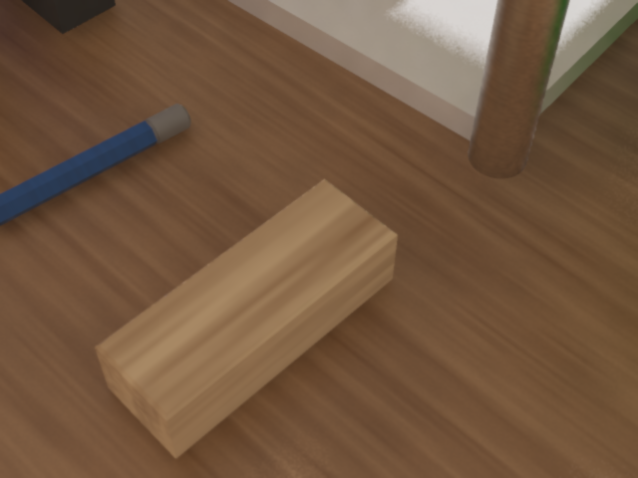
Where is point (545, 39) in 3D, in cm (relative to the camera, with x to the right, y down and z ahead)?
(5.9, -5.2, 24.9)

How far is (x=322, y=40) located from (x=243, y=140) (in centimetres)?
4.8

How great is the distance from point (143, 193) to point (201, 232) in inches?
0.94

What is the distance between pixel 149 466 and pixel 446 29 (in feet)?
0.567

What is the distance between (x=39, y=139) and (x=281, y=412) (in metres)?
0.123

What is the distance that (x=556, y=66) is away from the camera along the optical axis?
0.308 m

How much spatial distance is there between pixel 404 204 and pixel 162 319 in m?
0.087

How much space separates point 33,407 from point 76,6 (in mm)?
148

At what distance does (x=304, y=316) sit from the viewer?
239mm

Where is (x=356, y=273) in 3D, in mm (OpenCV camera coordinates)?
(10, 9, 246)

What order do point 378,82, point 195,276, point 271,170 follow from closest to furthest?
1. point 195,276
2. point 271,170
3. point 378,82

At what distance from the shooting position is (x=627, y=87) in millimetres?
317

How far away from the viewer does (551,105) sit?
0.311 m

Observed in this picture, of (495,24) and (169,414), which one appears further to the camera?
(495,24)

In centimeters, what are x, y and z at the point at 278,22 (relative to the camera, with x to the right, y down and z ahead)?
(-1.4, -7.5, 33.0)

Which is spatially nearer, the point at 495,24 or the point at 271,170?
the point at 495,24

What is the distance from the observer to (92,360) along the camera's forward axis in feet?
0.824

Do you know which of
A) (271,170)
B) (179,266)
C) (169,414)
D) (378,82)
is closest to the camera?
(169,414)

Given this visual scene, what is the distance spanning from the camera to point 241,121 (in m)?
0.305

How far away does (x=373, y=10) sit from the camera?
0.324 meters

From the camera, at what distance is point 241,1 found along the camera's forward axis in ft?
1.107

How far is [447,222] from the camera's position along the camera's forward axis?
28.1cm
